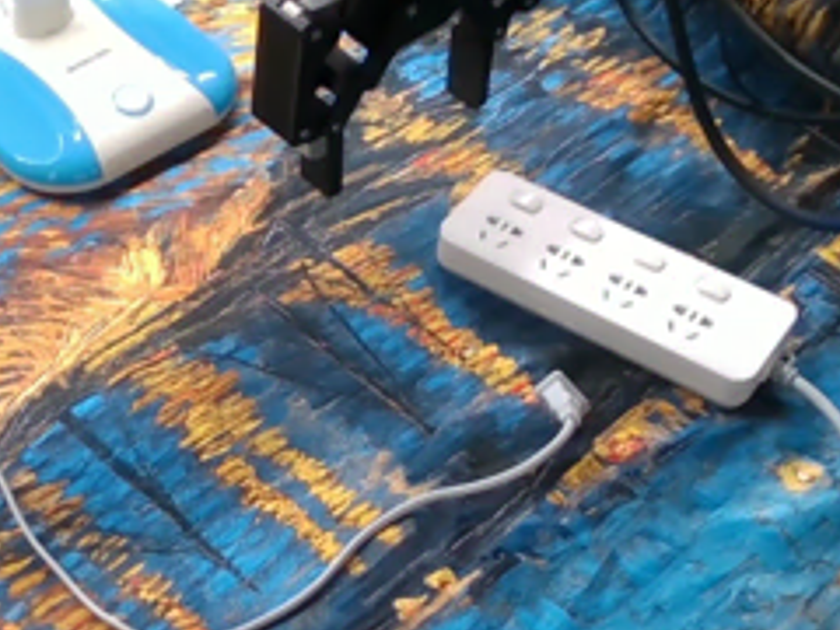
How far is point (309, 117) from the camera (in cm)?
67.2
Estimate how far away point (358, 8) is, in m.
0.651
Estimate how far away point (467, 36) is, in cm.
73.5
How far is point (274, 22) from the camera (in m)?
0.644
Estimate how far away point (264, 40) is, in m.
0.654
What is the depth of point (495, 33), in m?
0.725
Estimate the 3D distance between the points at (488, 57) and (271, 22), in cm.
13.1
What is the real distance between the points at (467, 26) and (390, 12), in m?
0.083
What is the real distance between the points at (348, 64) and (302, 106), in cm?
2.9
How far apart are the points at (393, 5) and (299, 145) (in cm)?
7.7
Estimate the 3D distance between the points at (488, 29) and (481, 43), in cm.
1.3
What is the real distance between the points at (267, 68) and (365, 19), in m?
0.044
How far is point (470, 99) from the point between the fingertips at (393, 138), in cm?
4.4
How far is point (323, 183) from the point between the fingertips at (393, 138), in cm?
4.8
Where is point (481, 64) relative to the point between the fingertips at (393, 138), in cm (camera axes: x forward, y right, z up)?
-0.6, 4.0, 3.2
